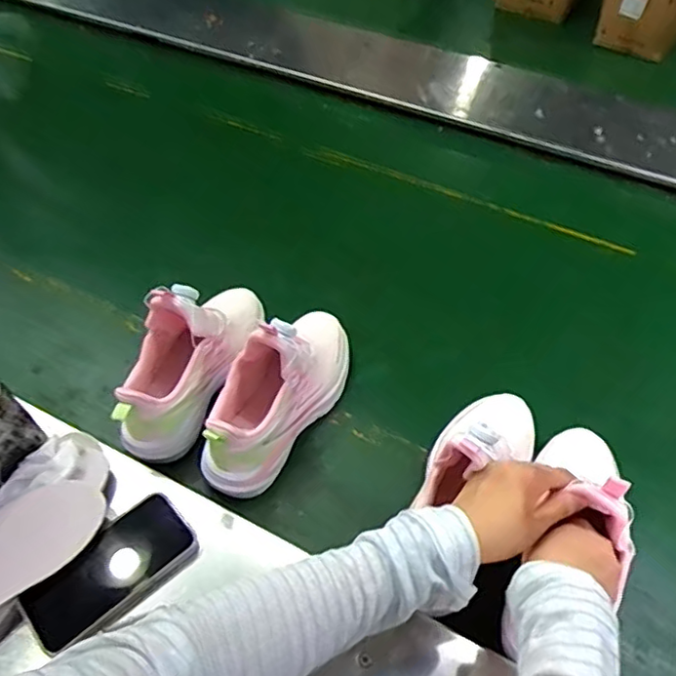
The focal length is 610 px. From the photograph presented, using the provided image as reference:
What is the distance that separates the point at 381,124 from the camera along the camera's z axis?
45.52 inches

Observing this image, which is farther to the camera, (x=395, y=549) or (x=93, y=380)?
(x=93, y=380)

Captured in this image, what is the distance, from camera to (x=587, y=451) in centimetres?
64.3

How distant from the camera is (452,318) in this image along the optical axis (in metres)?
0.868

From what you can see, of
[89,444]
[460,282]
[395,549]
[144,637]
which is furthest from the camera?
[460,282]

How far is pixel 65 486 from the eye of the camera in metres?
0.576

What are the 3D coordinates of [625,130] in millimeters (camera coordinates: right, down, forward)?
(489, -353, 1033)

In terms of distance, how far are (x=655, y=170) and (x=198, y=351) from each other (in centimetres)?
80.5

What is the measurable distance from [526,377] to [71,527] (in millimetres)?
619

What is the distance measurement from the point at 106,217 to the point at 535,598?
75.3 cm

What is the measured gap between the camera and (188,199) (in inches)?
39.49

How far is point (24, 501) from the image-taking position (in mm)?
562

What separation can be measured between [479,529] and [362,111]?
0.898 metres

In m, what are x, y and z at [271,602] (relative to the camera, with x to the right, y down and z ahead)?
(-0.048, 0.190, 0.440)

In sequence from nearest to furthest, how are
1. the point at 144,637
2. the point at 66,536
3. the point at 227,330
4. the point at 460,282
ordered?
1. the point at 144,637
2. the point at 66,536
3. the point at 227,330
4. the point at 460,282

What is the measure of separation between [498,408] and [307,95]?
0.800m

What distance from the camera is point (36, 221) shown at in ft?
2.700

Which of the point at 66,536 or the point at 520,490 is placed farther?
the point at 66,536

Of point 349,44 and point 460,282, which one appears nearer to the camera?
point 460,282

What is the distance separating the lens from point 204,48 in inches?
47.27

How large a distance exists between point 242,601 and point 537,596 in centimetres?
21.3

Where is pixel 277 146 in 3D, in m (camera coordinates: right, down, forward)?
(-0.109, -0.345, 1.099)

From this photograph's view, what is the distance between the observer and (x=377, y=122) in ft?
3.803
